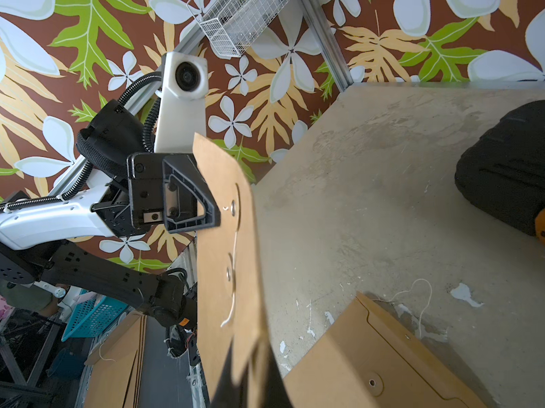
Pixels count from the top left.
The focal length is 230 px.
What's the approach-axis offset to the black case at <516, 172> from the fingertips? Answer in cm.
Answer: 19.9
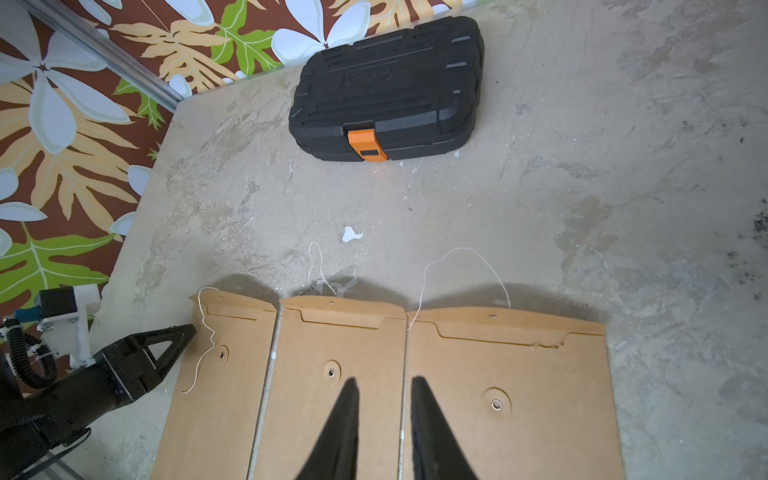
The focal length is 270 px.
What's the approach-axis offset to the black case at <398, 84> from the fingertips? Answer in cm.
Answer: 29.4
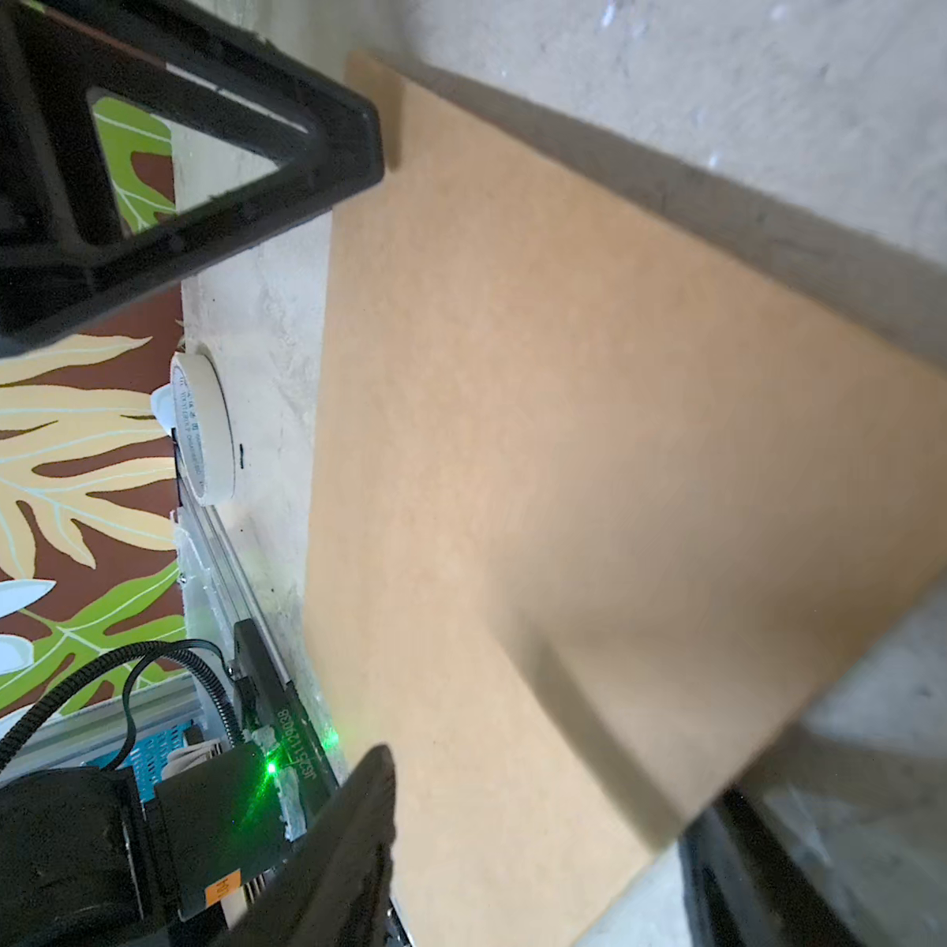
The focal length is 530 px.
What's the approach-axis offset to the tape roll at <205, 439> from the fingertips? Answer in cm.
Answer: 23.4
